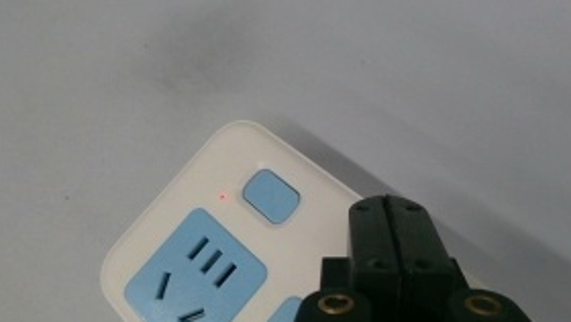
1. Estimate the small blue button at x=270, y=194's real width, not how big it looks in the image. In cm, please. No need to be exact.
1 centimeter
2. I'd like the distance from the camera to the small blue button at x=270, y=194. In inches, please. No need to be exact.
5 inches
